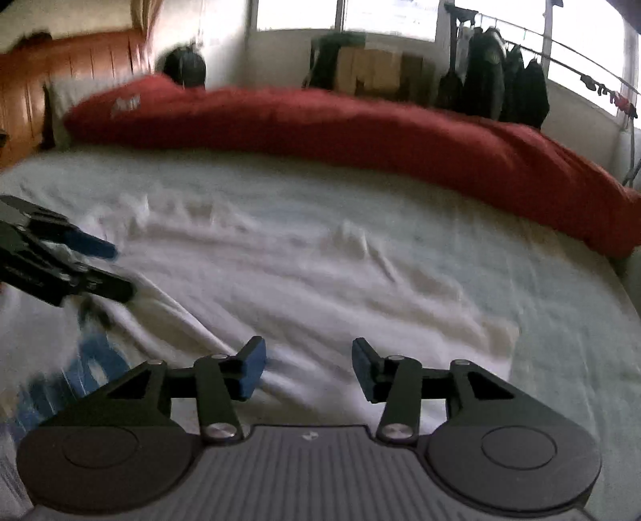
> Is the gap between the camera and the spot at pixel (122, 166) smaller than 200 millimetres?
nope
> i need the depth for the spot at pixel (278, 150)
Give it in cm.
51.3 centimetres
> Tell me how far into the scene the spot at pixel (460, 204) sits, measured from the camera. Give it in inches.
16.0 inches
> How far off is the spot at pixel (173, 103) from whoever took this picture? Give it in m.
0.670 metres
